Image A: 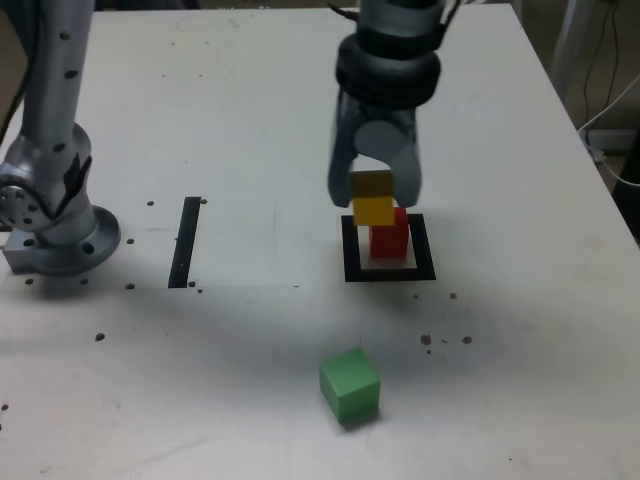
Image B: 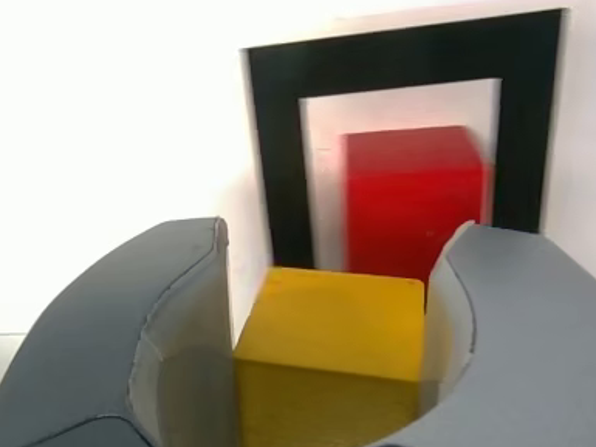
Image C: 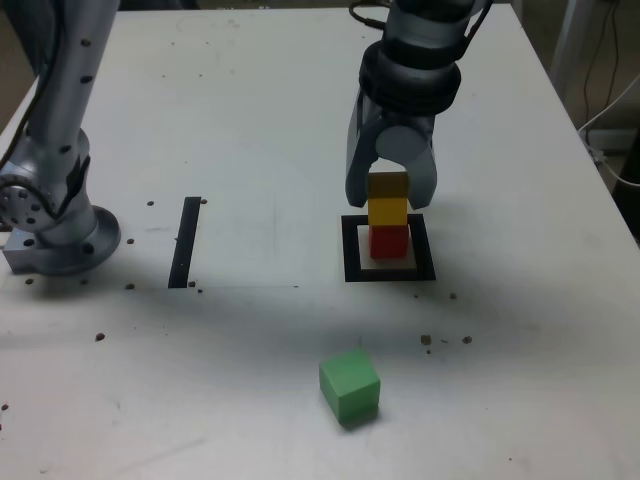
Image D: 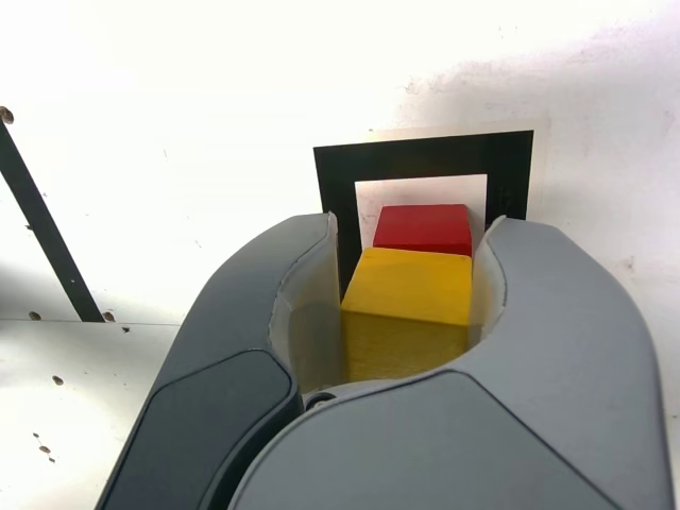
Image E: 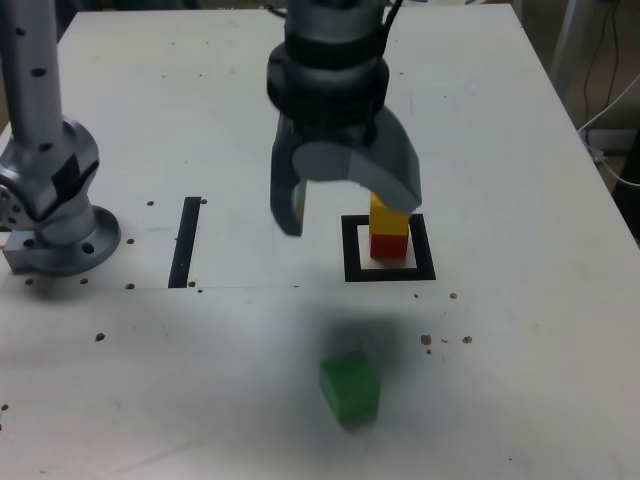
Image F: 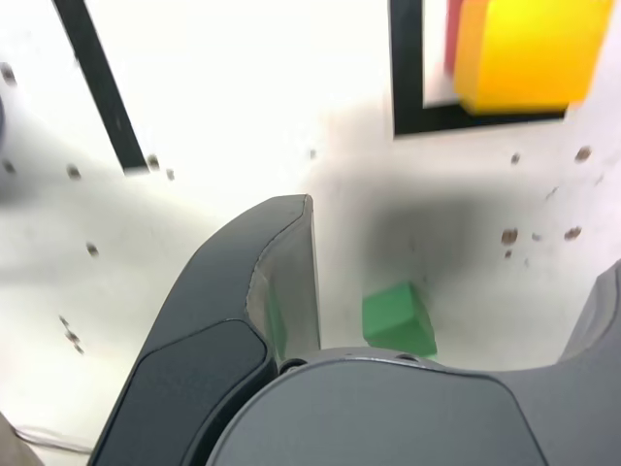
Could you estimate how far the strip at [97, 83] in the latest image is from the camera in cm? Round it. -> 24 cm
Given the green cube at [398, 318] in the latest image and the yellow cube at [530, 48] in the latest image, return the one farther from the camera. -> the green cube
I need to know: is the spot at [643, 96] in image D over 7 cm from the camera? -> yes
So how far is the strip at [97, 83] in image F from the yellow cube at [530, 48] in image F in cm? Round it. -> 24 cm
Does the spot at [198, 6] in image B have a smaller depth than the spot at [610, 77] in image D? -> no
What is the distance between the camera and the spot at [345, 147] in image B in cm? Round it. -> 21 cm
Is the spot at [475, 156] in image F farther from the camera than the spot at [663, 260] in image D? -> yes
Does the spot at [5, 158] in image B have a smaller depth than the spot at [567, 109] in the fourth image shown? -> no
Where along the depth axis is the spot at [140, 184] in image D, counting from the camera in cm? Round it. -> 23 cm
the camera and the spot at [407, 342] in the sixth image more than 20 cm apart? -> yes
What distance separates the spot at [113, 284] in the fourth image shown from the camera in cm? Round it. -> 27 cm
